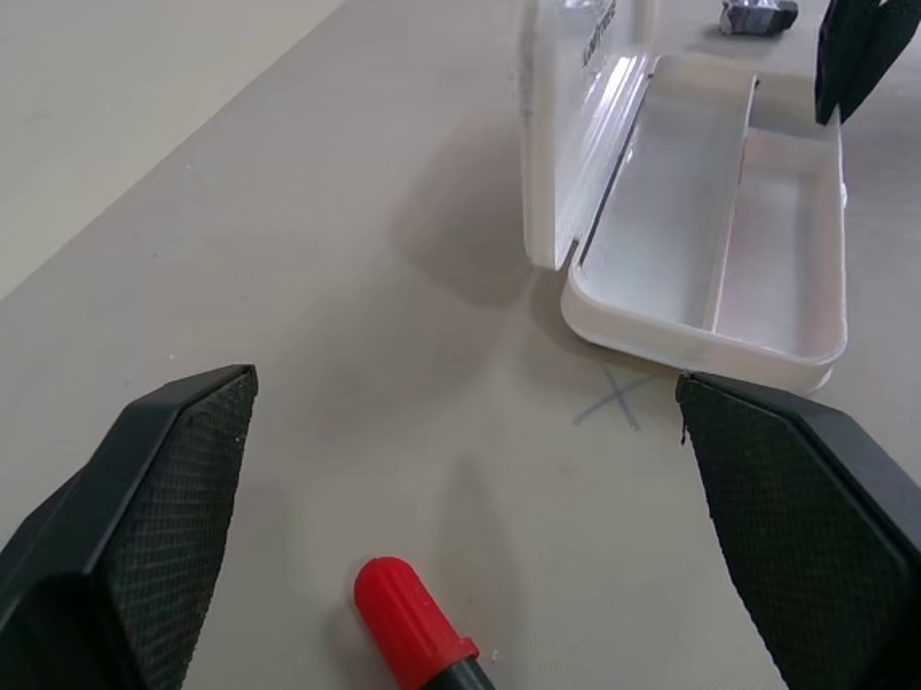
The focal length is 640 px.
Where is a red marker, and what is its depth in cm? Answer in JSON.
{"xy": [438, 676], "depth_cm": 13.9}
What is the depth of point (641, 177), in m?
0.26
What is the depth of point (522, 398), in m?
0.21
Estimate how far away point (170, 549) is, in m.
0.07
